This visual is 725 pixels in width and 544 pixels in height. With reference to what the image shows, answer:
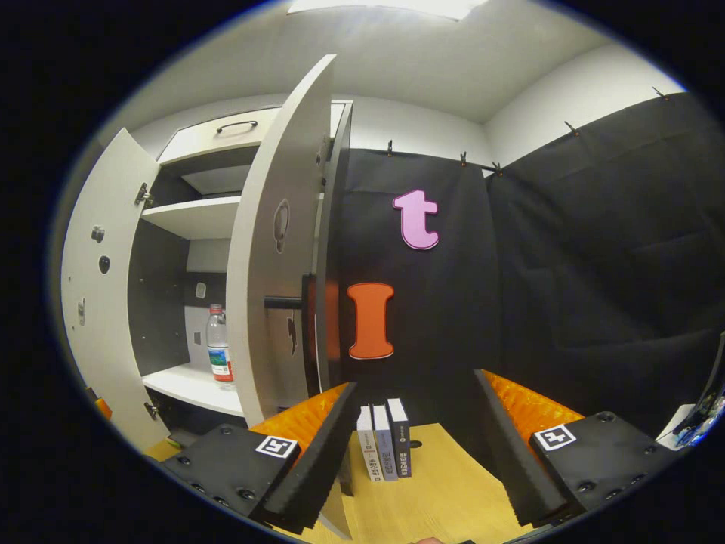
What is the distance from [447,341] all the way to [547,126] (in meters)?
1.616

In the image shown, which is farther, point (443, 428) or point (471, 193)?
point (471, 193)

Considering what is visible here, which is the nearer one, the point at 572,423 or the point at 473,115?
the point at 572,423

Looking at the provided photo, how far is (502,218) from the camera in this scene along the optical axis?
2.867 feet

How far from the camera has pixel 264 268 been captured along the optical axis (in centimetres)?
17.2

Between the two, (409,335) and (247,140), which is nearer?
(247,140)

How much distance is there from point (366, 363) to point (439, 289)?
40.2 cm

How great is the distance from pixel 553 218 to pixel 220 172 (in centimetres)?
108.0

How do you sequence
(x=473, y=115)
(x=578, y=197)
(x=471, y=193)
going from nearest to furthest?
(x=578, y=197)
(x=471, y=193)
(x=473, y=115)

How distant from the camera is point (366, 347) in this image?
31.71 inches

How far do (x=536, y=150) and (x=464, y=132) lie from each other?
0.947m

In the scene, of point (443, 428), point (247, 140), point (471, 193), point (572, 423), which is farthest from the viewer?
point (471, 193)

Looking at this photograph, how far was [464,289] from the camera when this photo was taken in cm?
84.2

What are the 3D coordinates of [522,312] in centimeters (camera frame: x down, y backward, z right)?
(17.3, -74.0, 59.4)

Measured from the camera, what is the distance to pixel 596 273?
476mm

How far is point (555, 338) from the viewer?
23.50 inches

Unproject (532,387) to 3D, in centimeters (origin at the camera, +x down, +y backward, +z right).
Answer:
(50.1, -63.6, 61.8)

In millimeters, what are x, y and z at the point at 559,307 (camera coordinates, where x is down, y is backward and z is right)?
(137, -599, 657)

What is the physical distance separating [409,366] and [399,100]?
6.464ft

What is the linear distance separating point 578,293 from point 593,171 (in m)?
0.490

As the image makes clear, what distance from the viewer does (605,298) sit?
44.3cm

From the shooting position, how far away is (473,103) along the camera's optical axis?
1347 mm

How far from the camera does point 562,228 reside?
599mm
